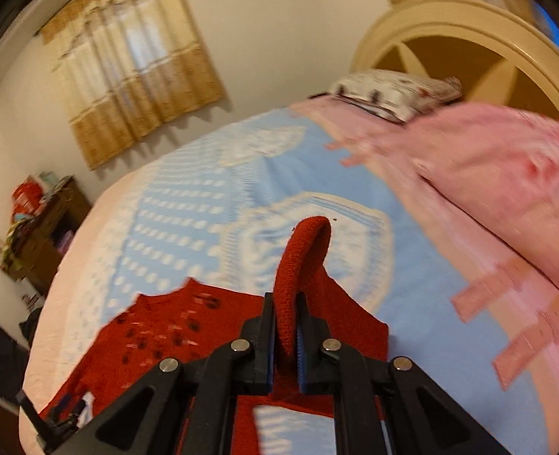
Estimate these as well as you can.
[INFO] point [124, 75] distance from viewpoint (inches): 53.0
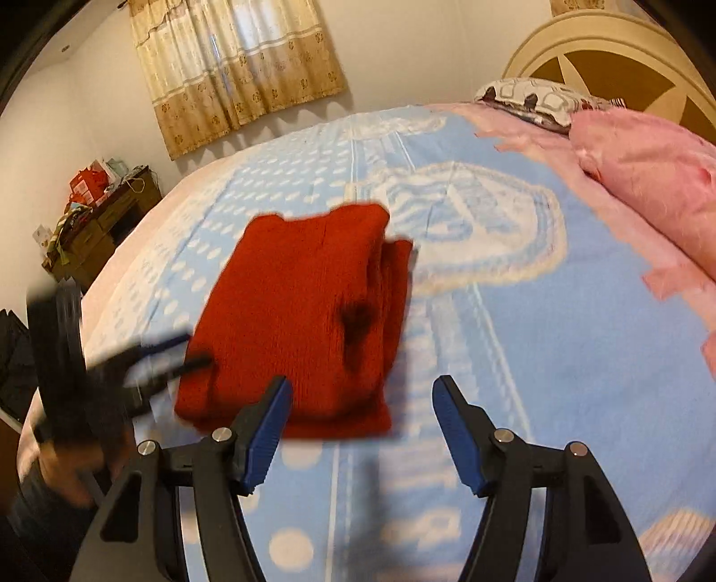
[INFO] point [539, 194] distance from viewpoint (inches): 13.4
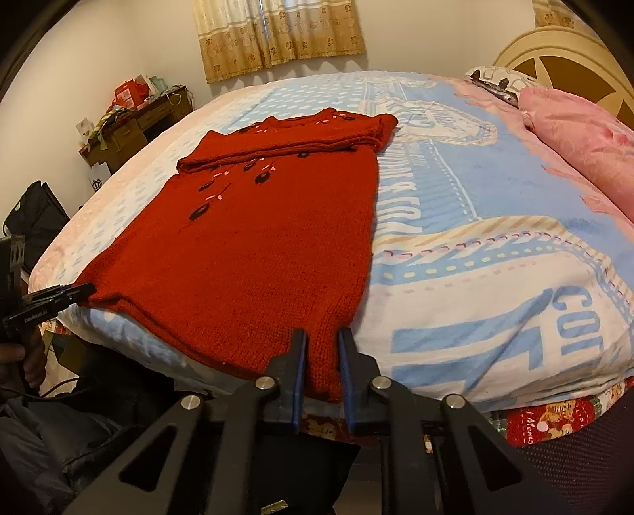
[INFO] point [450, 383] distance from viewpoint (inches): 4.0
